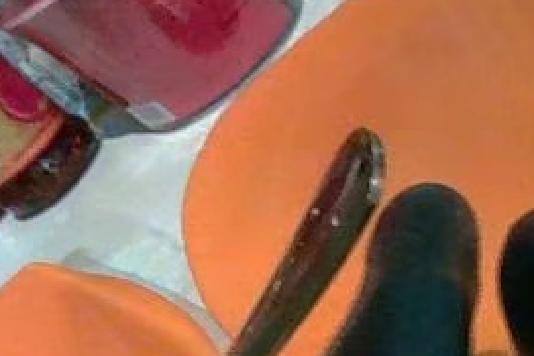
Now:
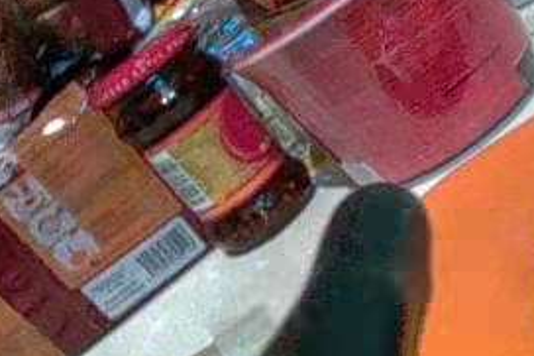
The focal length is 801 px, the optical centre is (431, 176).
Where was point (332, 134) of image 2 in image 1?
[118, 79]
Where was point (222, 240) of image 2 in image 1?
[14, 204]
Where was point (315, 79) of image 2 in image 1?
[93, 29]
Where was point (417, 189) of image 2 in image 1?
[206, 119]
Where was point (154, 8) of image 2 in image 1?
out of view
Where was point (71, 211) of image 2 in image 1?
out of view
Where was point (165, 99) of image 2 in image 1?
out of view
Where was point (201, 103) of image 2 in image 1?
out of view
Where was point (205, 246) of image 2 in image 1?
out of view
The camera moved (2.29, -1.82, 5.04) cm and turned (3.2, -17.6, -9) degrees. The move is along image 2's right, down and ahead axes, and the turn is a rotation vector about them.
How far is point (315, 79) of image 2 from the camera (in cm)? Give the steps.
Match in image 1: (93, 29)
Lens distortion: small
With the camera's turn undone = (93, 29) rotated by (-3.2, 17.6, 9) degrees = (379, 55)
Disparity in x = 379 - 315 = 64 px
Pixels from centre = 379 - 431 = -52 px
Depth = (focal length * move right - pixels from centre * move ahead) / disparity = (801 * 2.29 - (-52) * 5.04) / 64 = (1834.29 - (-262.08)) / 64 = 2096.37 / 64 = 32.8 cm
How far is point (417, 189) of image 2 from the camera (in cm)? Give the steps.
Match in image 1: (206, 119)
Lens distortion: small
With the camera's turn undone = (206, 119) rotated by (-3.2, 17.6, 9) degrees = (465, 151)
Disparity in x = 465 - 417 = 48 px
Pixels from centre = 465 - 431 = 34 px
Depth = (focal length * move right - pixels from centre * move ahead) / disparity = (801 * 2.29 - 34 * 5.04) / 48 = (1834.29 - 171.36) / 48 = 1662.93 / 48 = 34.6 cm
